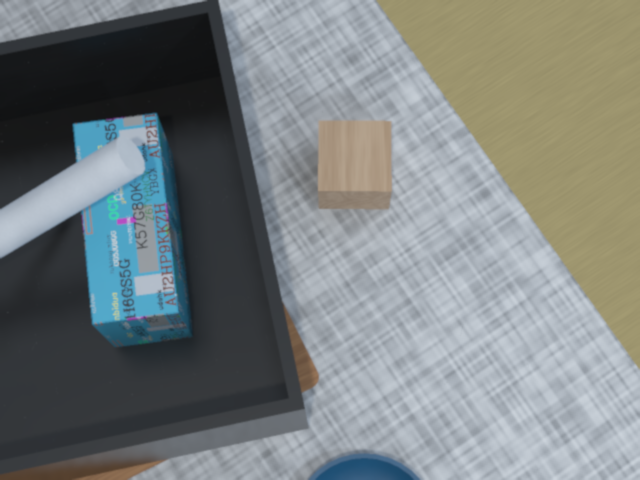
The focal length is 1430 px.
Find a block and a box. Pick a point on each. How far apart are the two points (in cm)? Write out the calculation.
Block: at (354, 164), depth ≈ 93.3 cm
Box: at (135, 241), depth ≈ 87.3 cm
Difference in the image plane ≈ 14.5 cm
Depth difference = 93.3 − 87.3 = 6.0 cm
Distance = √(difference in the image plane² + depth difference²) = √(14.5² + 6.0²) = 15.7 cm
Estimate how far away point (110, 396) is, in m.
0.94
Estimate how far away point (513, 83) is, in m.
1.73
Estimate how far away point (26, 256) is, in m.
0.97
